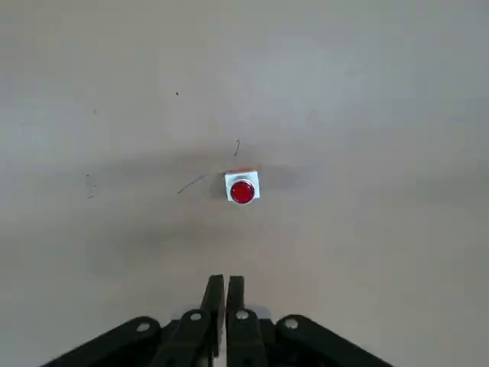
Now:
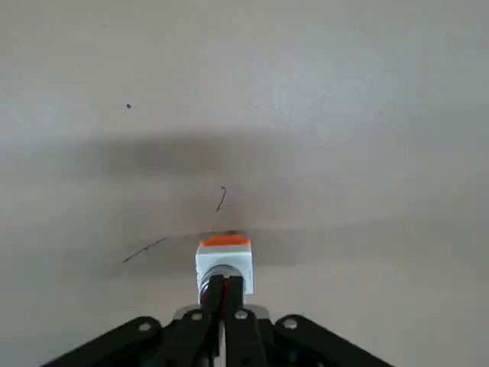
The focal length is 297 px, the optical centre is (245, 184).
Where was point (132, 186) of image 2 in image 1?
[181, 144]
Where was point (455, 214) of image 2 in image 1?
[386, 148]
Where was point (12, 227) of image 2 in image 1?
[108, 175]
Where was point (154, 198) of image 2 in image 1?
[195, 150]
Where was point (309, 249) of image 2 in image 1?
[295, 177]
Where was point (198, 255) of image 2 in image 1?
[226, 175]
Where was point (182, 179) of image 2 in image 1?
[211, 136]
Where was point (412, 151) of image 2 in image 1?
[355, 109]
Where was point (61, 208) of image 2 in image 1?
[137, 160]
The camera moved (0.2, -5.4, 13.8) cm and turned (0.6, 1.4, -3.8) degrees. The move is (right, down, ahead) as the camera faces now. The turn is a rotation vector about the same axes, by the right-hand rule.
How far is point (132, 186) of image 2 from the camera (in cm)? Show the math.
Match in image 1: (181, 144)
Lens distortion: small
Without the rotation = (181, 144) rotated by (-0.6, -1.4, 3.8) degrees = (176, 143)
Parallax in x = 176 - 132 = 44 px
Pixels from centre = 176 - 245 = -69 px
Depth = (focal length × move right - pixels from centre × move ahead) / parallax = (297 × 0.2 - (-69) × 13.8) / 44 = (59.4 - (-952.2)) / 44 = 1011.6 / 44 = 23.0 cm
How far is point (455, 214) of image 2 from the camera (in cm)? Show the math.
Match in image 1: (386, 148)
Lens distortion: small
Without the rotation = (386, 148) rotated by (-0.6, -1.4, 3.8) degrees = (379, 161)
Parallax in x = 379 - 455 = -76 px
Pixels from centre = 379 - 245 = 134 px
Depth = (focal length × move right - pixels from centre × move ahead) / parallax = (297 × 0.2 - 134 × 13.8) / (-76) = (59.4 - 1849.2) / (-76) = -1789.8 / (-76) = 23.6 cm
